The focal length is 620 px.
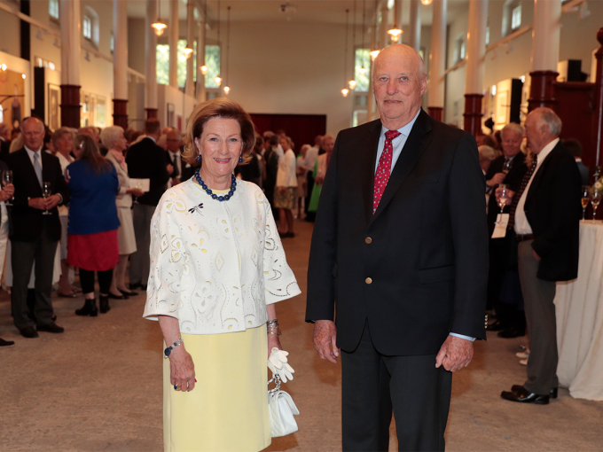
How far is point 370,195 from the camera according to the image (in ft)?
6.98

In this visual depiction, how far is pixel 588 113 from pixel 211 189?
790 cm

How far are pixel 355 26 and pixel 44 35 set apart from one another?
46.0ft

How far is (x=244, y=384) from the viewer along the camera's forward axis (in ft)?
7.07

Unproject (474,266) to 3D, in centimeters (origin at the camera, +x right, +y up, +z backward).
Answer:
(56, -13, -200)

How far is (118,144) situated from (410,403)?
5.26 m

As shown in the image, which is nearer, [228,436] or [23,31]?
[228,436]

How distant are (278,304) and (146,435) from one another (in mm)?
3495

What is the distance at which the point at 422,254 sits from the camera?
204cm

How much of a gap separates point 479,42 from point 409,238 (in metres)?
11.7

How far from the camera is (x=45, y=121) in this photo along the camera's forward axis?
14.3m

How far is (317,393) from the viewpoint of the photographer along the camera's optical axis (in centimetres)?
404

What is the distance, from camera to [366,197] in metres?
2.13

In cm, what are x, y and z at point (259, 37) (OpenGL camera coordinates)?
(-180, 803, -2627)

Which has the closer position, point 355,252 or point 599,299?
point 355,252

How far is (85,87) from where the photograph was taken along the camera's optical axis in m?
18.3

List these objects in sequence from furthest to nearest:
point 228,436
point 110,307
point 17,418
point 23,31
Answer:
1. point 23,31
2. point 110,307
3. point 17,418
4. point 228,436

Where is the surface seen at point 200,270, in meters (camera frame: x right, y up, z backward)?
(-0.34, -0.15, -2.08)

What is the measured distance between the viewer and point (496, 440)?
335 centimetres

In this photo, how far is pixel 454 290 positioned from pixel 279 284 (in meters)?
0.63

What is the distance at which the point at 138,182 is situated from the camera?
648 centimetres

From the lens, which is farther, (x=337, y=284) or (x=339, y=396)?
(x=339, y=396)

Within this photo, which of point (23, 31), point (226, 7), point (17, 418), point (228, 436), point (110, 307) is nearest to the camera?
point (228, 436)
